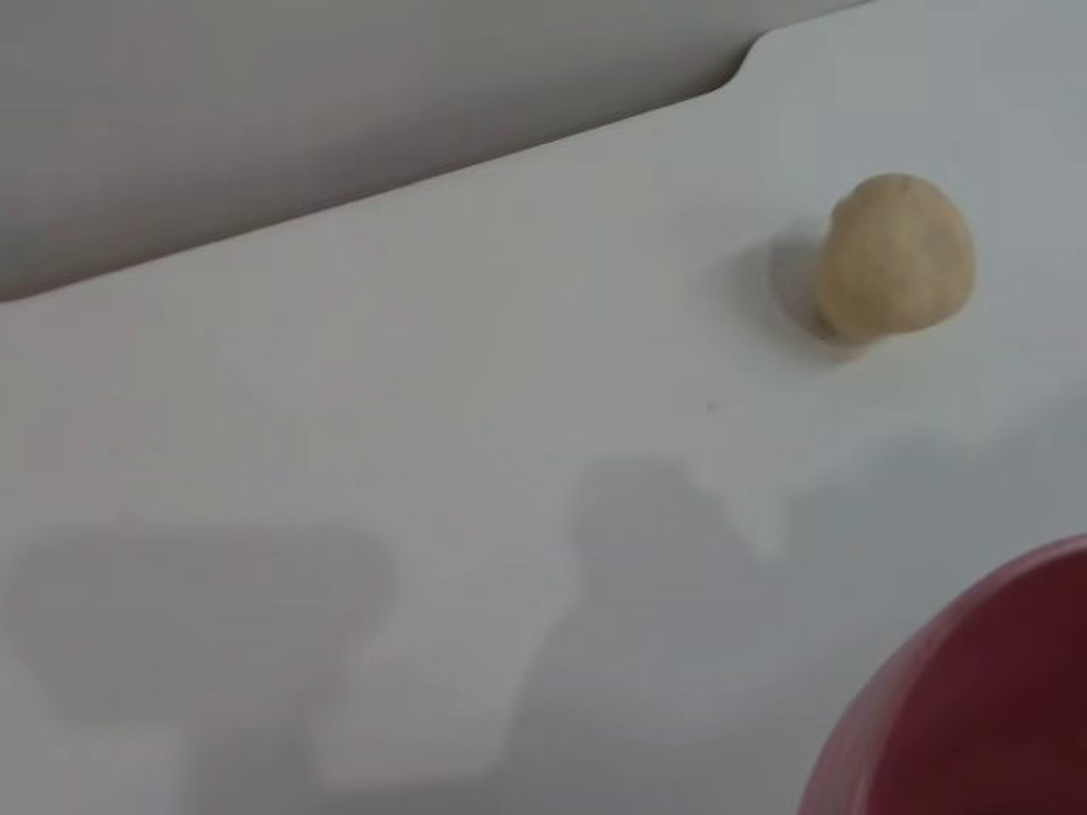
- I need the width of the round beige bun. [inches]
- 2.2in.
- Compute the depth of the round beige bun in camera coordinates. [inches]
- 14.6in.
